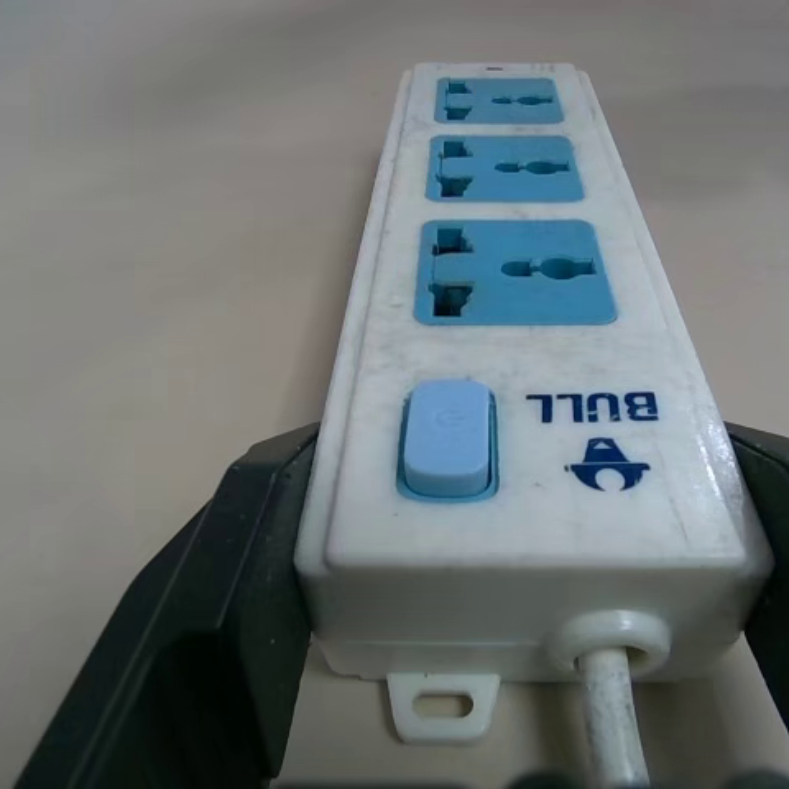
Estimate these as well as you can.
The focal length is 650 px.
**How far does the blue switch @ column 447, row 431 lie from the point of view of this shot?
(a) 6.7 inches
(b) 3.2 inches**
b

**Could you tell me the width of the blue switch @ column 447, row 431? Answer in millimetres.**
11 millimetres

